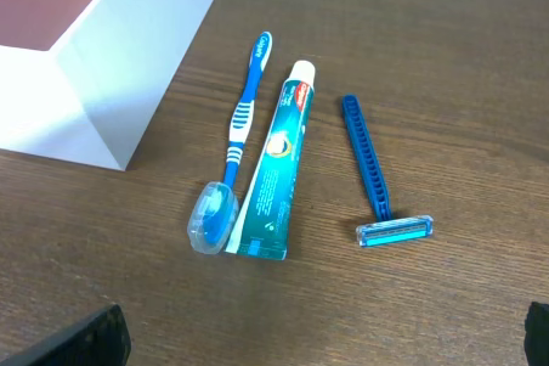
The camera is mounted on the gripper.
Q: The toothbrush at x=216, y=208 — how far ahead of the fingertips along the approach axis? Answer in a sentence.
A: Only counting the approach direction, the toothbrush at x=216, y=208 is forward of the fingertip plane by 4.6 inches.
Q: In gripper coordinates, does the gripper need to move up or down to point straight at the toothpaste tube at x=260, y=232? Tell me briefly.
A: Move the gripper down.
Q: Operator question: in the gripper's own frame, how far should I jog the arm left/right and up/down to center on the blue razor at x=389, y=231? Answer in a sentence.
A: Move the gripper 1.5 inches to the right and 1.7 inches down.
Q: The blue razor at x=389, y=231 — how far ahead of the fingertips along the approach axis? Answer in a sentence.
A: Only counting the approach direction, the blue razor at x=389, y=231 is forward of the fingertip plane by 4.6 inches.
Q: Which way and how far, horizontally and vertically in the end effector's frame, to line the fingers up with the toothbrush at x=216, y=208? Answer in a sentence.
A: Move the gripper 2.2 inches to the left and 1.2 inches down.
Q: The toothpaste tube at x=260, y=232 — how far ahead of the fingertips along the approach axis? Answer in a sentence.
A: Only counting the approach direction, the toothpaste tube at x=260, y=232 is forward of the fingertip plane by 4.6 inches.
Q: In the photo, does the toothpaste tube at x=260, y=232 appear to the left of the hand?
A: yep
